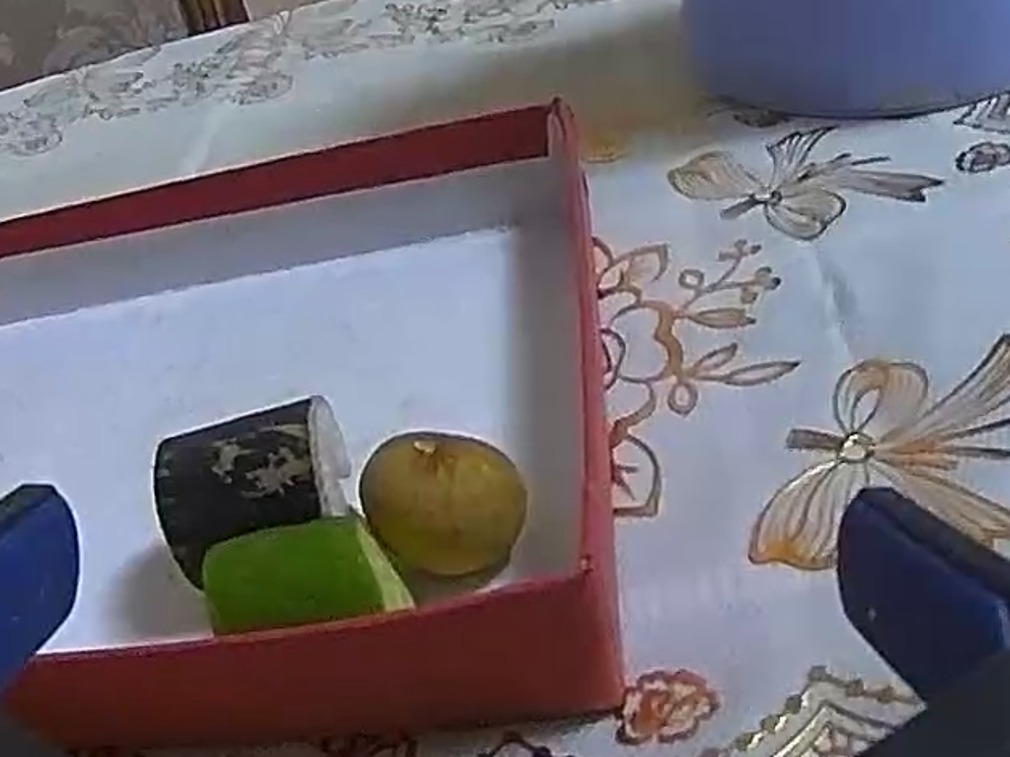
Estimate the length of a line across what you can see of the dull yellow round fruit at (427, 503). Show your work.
True span ≈ 3.0 cm
Edge pixels: (361, 497), (524, 513)
Span in the image = √((524 − 361)² + (513 − 497)²) = 164 px
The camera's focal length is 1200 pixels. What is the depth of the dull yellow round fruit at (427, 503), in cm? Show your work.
Depth = focal length × true span / span in the image = 1200 × 3.0 / 164 = 22.0 cm
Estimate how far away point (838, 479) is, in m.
0.22
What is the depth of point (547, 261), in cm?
32.5
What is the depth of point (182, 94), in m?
0.57
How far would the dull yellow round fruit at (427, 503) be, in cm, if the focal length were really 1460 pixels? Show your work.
Depth = focal length × true span / span in the image = 1460 × 3.0 / 164 = 26.7 cm
